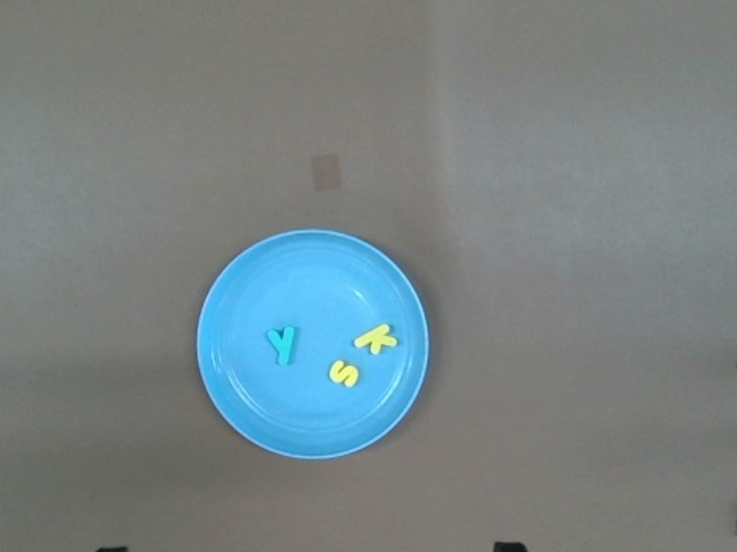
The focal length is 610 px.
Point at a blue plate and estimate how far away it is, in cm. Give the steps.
Position in the image: (308, 374)
Endpoints: (198, 344), (428, 344)
Span in pixels = 428 − 198 = 230 px
True span ≈ 19.6 cm
Depth = focal length × true span / span in pixels = 610 × 19.6 / 230 = 52.0 cm
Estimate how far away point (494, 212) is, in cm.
53.0
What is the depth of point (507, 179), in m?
0.526
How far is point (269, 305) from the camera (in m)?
0.533
